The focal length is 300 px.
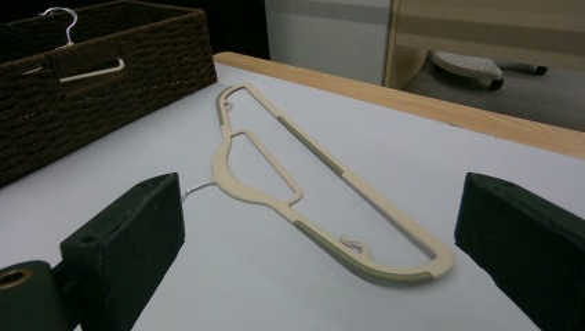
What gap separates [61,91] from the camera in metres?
0.36

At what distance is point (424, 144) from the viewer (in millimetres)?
353

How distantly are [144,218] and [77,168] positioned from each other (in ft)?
1.25

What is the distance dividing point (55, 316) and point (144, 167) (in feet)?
1.14

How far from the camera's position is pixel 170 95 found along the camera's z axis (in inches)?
18.82

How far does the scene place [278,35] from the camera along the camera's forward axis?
162.1 cm

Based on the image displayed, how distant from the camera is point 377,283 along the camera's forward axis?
0.23 meters

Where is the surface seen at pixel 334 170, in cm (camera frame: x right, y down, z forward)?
(4.7, 0.6, 32.9)

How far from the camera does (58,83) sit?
0.36 meters

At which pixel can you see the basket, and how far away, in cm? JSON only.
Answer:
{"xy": [104, 76], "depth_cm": 39.4}

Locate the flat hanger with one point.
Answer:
(318, 155)

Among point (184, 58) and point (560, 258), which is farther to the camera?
point (184, 58)

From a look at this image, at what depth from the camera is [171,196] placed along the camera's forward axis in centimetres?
8.7

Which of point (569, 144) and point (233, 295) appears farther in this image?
point (569, 144)

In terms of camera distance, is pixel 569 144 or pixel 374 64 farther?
pixel 374 64

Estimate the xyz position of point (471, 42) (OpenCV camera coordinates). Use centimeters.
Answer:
(73.4, -50.5, 121.9)

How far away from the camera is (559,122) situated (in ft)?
4.45

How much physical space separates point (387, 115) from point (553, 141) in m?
0.20

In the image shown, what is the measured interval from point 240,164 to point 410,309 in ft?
0.74
